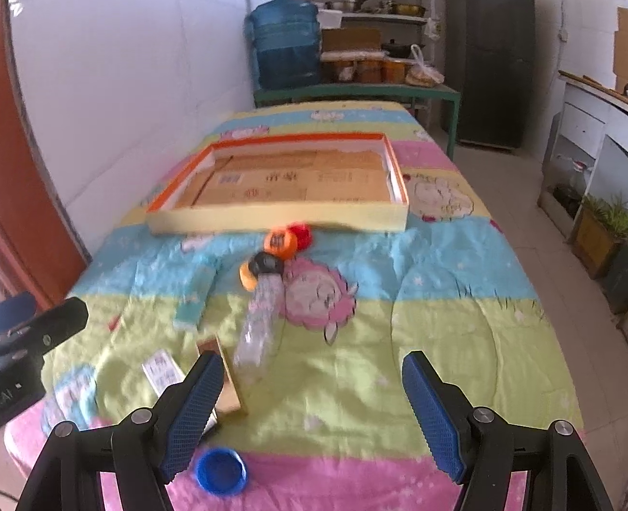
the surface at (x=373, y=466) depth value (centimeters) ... 13.6
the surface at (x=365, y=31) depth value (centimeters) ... 96.3
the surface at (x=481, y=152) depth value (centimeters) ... 182.0
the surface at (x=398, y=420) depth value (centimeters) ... 15.7
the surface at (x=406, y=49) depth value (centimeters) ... 174.4
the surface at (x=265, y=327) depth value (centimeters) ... 20.0
